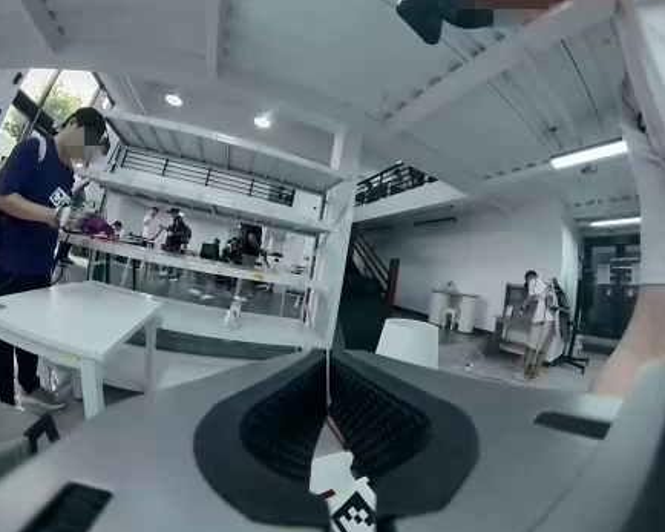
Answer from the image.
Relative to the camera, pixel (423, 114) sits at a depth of 1.86 metres.
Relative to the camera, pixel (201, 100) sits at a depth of 4.71 metres.
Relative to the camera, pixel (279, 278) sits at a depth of 1.51 metres.
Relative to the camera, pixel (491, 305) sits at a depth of 3.99 metres.
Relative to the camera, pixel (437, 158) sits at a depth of 2.80 metres.
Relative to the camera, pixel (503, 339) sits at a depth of 3.76 metres.
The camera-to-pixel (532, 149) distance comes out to 2.12 metres.
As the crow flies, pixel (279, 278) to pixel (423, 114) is 1.99 metres.
